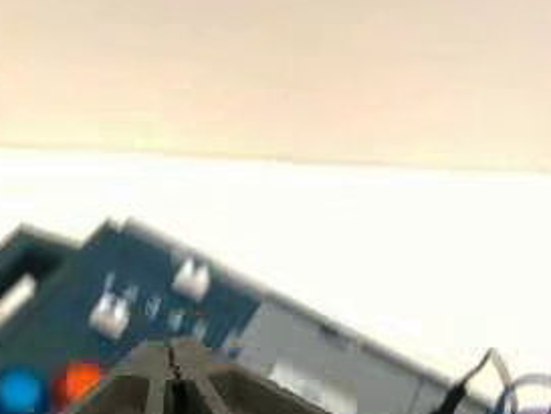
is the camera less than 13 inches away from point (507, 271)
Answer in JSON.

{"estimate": false}

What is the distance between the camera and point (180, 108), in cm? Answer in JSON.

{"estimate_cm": 72.4}

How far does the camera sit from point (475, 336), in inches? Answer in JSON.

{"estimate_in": 27.3}

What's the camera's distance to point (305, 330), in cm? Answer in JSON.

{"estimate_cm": 52.0}

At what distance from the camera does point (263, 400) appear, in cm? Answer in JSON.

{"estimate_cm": 10.9}

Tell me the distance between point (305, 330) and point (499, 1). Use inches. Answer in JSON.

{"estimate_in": 14.3}

